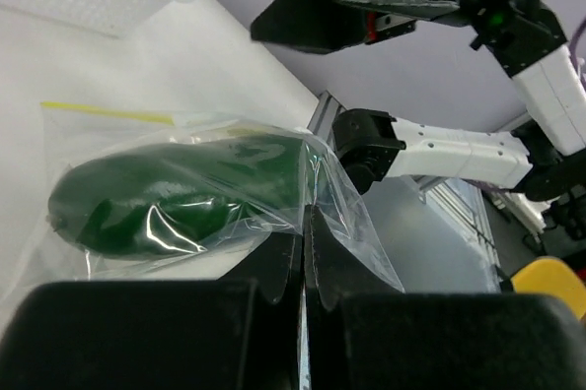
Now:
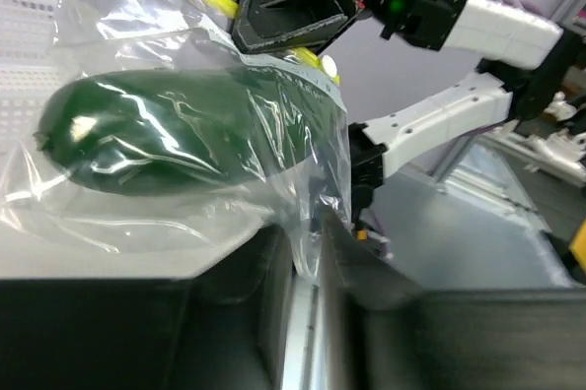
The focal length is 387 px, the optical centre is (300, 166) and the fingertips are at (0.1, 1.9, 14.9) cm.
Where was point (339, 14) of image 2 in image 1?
[450, 1]
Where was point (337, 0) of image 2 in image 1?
out of view
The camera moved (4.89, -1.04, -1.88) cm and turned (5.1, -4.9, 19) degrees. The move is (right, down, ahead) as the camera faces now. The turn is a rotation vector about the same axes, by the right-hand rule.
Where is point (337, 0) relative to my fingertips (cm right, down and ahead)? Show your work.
In image 1: out of view, so can't triangulate
Depth by eye ≈ 23.5 cm
Right of the camera = (x - centre x) · depth / focal length = (337 - 300) · 23.5 / 387 = 2.2 cm
Down from the camera = (y - centre y) · depth / focal length = (0 - 166) · 23.5 / 387 = -10.1 cm
Offset = (right, down, depth) - fingertips = (2.2, -10.1, 23.5) - (0.1, 1.9, 14.9) = (2.1, -12.0, 8.6) cm
If I closed now, would that point be between the fingertips? no
